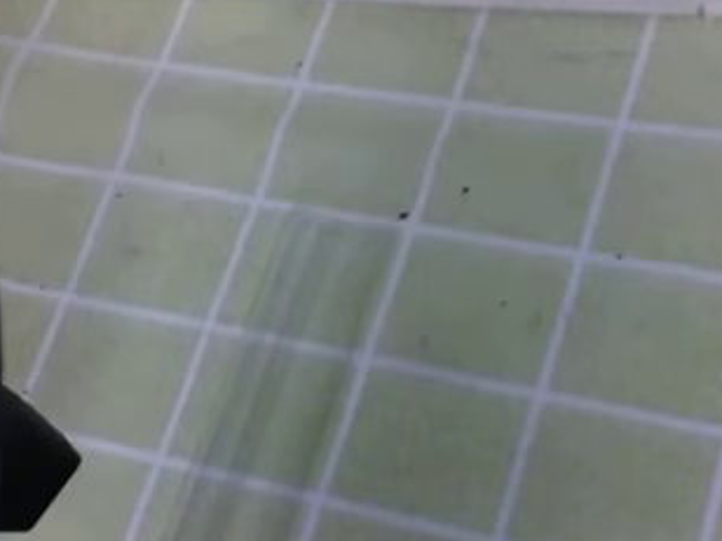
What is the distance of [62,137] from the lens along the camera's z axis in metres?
0.436

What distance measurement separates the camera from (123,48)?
44.5cm

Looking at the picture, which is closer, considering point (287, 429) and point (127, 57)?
point (287, 429)

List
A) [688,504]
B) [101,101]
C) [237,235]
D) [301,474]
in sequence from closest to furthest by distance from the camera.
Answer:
[688,504]
[301,474]
[237,235]
[101,101]

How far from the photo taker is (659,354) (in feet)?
1.152

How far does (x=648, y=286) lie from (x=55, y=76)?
19.9cm

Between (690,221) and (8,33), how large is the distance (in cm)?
22.6

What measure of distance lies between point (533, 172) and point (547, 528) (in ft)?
0.325

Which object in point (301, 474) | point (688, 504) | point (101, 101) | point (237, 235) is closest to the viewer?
point (688, 504)

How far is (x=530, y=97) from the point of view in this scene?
1.297 ft

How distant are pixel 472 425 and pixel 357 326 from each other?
0.143 ft

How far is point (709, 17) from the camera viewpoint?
15.33 inches

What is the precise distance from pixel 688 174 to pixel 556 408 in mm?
71

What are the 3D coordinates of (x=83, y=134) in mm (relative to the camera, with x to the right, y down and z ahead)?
(-84, -41, 434)

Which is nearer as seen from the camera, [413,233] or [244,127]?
[413,233]

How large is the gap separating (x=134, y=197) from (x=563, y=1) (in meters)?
0.134

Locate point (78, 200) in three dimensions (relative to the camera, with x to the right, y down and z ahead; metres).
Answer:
(-0.083, -0.021, 0.424)

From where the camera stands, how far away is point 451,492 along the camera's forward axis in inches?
13.78

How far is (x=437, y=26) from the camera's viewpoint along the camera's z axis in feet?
1.360

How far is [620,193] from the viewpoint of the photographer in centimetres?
37.4

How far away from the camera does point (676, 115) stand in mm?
380

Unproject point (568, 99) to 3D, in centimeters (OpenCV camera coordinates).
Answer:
(5.6, -4.6, 39.1)

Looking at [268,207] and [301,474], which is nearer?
[301,474]
